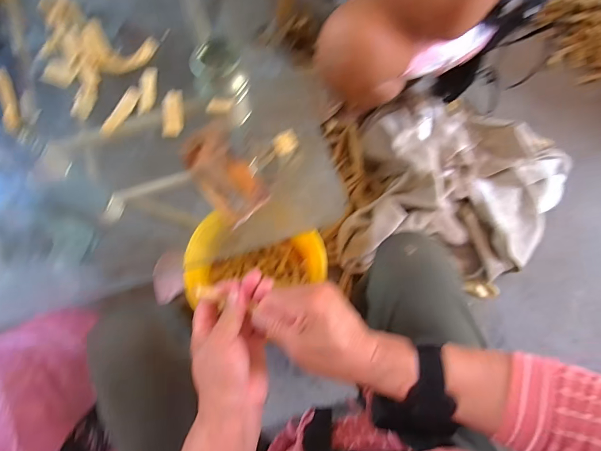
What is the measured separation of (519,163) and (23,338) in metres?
1.126

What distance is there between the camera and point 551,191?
0.889 meters

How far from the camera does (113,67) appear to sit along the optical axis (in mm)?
502

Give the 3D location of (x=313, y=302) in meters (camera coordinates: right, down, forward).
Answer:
(0.010, 0.066, 0.314)

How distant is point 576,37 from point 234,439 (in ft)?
4.400

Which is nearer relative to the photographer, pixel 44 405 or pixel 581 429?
pixel 581 429

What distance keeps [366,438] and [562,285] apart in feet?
2.508

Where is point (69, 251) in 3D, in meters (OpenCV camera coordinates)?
(-0.502, 0.057, 0.739)

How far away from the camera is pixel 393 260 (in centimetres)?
44.9

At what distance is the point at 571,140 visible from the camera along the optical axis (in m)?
1.107

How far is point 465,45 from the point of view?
27.29 inches

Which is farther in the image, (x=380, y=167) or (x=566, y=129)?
(x=566, y=129)

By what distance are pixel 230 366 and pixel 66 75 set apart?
0.490 metres

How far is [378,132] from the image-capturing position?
0.883 m

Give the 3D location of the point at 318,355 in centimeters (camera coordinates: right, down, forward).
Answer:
(1.3, 10.9, 30.6)

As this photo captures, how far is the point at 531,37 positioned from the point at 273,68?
1.800ft

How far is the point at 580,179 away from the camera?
0.927 m

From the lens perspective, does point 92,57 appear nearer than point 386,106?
Yes

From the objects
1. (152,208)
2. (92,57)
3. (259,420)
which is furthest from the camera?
(152,208)

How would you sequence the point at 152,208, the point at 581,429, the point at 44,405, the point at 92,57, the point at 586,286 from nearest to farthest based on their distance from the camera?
the point at 581,429
the point at 92,57
the point at 44,405
the point at 152,208
the point at 586,286

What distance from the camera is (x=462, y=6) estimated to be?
1.786 feet

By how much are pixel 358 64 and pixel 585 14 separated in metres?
0.877

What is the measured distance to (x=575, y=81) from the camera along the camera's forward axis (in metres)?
1.124
